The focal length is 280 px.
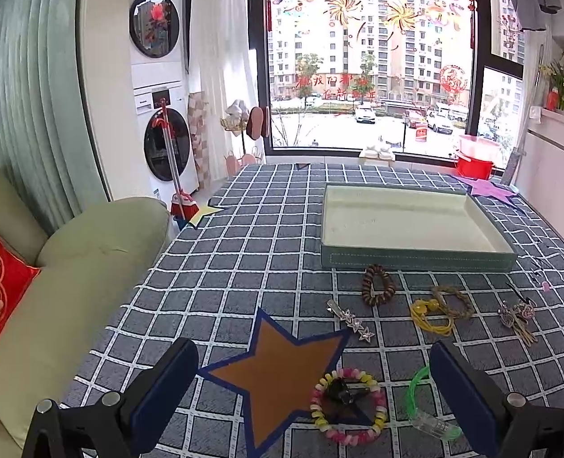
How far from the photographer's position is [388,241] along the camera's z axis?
0.381 meters

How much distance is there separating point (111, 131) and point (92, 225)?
0.448 m

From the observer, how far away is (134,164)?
3.479 ft

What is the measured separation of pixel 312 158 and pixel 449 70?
1.408m

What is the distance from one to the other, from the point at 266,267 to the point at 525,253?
16.84 inches

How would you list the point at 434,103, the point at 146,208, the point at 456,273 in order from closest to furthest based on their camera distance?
1. the point at 456,273
2. the point at 146,208
3. the point at 434,103

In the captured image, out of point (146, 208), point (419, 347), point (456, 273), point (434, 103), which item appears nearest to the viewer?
point (419, 347)

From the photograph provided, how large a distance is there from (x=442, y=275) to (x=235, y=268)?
10.80 inches

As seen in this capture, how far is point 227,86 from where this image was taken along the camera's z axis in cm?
196.8

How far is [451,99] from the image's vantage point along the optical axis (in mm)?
1776

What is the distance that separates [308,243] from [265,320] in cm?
15.0

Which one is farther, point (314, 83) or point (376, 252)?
point (314, 83)

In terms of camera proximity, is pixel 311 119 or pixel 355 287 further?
pixel 311 119

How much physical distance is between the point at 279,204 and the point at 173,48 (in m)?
1.727

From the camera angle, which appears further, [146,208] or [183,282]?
[146,208]

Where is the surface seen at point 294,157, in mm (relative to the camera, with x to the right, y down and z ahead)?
(100, -614, 2301)

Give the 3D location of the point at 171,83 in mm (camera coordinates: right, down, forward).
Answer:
(-762, -993, 1582)

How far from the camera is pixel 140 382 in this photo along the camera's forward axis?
0.227ft

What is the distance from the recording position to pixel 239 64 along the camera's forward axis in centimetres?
189.4

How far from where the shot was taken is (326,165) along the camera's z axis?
0.696 m

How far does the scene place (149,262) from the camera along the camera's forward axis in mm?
603

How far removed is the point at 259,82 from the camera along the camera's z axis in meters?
2.042

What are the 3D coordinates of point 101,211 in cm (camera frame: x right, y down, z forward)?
(-56.0, -7.0, 72.2)
